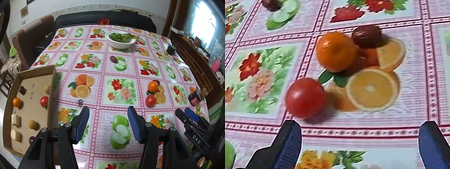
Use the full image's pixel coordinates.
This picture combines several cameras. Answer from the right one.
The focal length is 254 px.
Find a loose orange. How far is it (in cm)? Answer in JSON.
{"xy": [335, 51], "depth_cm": 21.8}
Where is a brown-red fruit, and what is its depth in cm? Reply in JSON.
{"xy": [367, 36], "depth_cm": 24.2}
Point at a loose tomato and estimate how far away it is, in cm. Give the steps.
Pixel: (307, 99)
Edges: (291, 115), (322, 84)
Size in the image = √((322 - 291)² + (115 - 84)²) = 44 px
Physical size ≈ 3.6 cm
Depth = focal length · physical size / size in the image = 254 · 3.6 / 44 = 20.8 cm
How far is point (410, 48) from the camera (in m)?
0.233
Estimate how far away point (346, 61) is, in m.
0.222
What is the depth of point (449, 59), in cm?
21.3
